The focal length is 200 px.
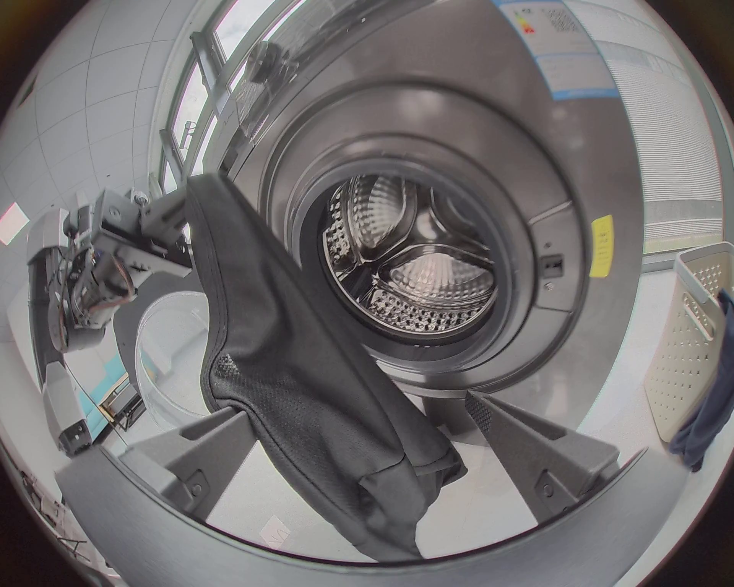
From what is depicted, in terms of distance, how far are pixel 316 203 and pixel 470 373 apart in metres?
0.327

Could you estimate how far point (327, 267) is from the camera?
381 millimetres

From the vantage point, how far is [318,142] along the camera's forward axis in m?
0.187

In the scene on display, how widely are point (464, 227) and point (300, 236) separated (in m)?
0.356

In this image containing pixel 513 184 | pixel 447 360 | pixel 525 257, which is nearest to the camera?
pixel 513 184

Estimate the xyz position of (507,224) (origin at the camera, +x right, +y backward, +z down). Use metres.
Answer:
(0.123, -0.146, -0.061)

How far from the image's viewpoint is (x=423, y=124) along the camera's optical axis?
0.134 metres

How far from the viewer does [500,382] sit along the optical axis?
0.240 m

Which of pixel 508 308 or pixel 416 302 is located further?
pixel 416 302

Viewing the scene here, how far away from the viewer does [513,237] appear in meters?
0.149

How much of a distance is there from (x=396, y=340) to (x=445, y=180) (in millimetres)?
297

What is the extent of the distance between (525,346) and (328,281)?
0.336 metres

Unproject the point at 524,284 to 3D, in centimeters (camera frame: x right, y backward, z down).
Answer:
(15.4, -16.4, -0.9)

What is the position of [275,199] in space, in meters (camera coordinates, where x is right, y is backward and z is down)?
(-0.138, -0.265, -0.143)

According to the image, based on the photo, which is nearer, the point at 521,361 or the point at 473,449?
the point at 521,361

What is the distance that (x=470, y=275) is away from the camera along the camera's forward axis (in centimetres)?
48.1

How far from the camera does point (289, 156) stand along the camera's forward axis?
0.693 feet

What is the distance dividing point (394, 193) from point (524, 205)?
1.232ft

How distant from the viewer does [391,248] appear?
21.26 inches

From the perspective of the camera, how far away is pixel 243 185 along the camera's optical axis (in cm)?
26.9

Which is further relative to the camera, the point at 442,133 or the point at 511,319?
the point at 511,319

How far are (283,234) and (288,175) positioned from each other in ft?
0.322

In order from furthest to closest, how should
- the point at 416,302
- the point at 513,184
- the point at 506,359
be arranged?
the point at 416,302 > the point at 506,359 > the point at 513,184
